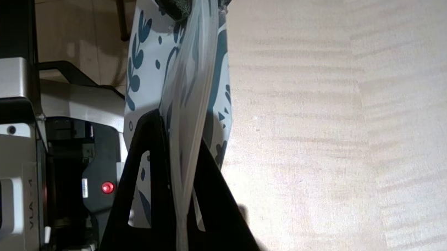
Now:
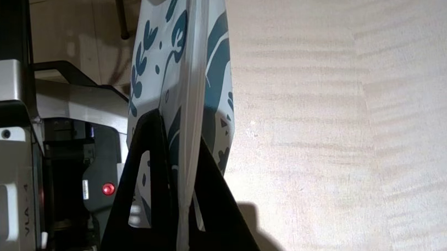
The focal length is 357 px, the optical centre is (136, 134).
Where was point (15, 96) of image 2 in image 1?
[21, 93]
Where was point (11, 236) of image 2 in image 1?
[16, 230]
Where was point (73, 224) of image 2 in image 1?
[72, 222]
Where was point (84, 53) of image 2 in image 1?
[84, 53]
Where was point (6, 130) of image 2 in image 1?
[12, 126]
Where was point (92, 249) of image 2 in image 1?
[90, 247]
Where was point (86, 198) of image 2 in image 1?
[85, 196]
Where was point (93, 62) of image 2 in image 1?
[93, 62]
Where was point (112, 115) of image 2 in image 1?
[112, 114]
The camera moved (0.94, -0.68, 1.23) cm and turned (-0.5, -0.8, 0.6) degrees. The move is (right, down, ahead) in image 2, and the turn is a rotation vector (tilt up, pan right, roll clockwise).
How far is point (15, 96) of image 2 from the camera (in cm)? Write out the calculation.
Same point in image 1: (21, 93)
Lens distortion: small
With the camera's turn undone = (21, 93) rotated by (0.5, 0.8, -0.6) degrees = (26, 91)
Shift in x = 26 - 15 = 11 px
Pixels from centre = 26 - 136 = -110 px
Depth = (focal length * move right - pixels from centre * move ahead) / shift = (357 * 0.94 - (-110) * 1.23) / 11 = (335.58 - (-135.3)) / 11 = 470.88 / 11 = 42.8 cm
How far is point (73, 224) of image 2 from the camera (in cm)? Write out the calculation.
Same point in image 1: (72, 222)
Lens distortion: small
With the camera's turn undone = (72, 222) rotated by (0.5, 0.8, -0.6) degrees = (78, 219)
Shift in x = 78 - 73 = 5 px, too small to triangulate
Depth ~ 81.0 cm
